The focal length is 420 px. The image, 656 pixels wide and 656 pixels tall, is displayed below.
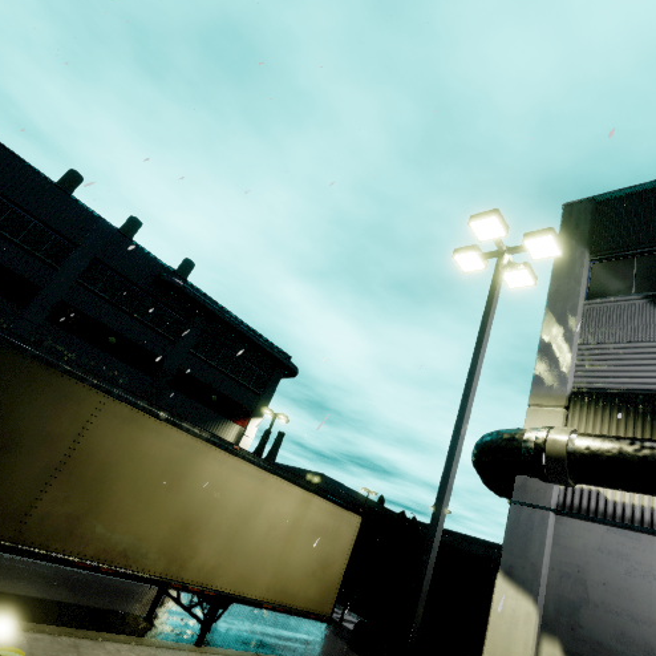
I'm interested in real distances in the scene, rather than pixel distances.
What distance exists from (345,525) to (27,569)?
777 cm

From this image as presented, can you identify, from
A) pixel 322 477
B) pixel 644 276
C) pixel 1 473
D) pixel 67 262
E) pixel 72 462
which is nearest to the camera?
pixel 1 473

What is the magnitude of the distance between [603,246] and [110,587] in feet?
55.6

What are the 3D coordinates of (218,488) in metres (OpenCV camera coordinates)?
(-2.26, 3.39, 9.16)

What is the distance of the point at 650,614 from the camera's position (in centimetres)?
715

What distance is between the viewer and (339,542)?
444 inches

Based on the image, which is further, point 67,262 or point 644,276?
point 67,262

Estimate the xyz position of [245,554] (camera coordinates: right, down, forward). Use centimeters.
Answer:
(-177, 498, 945)

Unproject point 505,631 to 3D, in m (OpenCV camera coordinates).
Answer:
(3.67, 6.25, 8.34)

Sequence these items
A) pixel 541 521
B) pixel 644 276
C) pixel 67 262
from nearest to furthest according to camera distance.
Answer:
pixel 541 521 → pixel 644 276 → pixel 67 262

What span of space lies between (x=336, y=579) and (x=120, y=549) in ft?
19.0

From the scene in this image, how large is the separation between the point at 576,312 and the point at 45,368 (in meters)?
12.2

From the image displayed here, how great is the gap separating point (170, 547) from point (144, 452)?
77.2 inches

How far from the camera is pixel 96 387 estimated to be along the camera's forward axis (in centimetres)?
781

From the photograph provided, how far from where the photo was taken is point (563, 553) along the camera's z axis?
8.57m

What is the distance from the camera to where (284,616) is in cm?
1634

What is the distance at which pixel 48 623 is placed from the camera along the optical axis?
27.0ft

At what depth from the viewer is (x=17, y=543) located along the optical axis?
22.8ft

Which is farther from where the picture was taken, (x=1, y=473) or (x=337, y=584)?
(x=337, y=584)

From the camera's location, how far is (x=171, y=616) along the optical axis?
37.0 ft

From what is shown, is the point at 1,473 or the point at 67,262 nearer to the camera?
the point at 1,473

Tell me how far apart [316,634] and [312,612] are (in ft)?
21.0

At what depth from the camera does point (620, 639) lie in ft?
23.7
